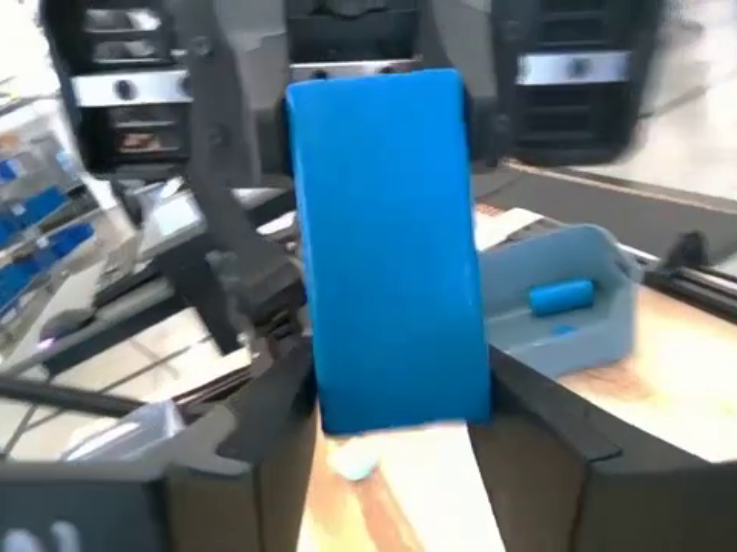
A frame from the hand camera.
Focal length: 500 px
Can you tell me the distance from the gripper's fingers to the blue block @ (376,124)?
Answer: 5.1cm
